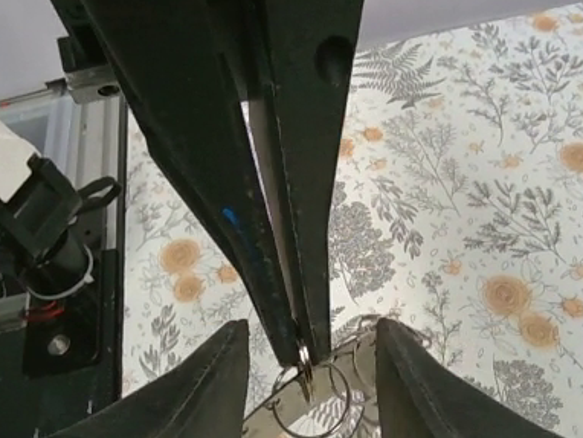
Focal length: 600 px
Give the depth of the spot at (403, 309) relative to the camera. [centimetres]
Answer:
The depth is 50.9cm.
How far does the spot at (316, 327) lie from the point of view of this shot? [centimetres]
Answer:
That's 14.9cm.
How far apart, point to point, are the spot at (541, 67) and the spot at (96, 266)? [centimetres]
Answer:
About 52.6cm.
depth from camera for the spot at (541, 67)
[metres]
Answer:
0.676m from the camera.
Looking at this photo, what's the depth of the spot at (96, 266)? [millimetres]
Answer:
It's 587mm away.
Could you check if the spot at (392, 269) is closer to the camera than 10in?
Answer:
no
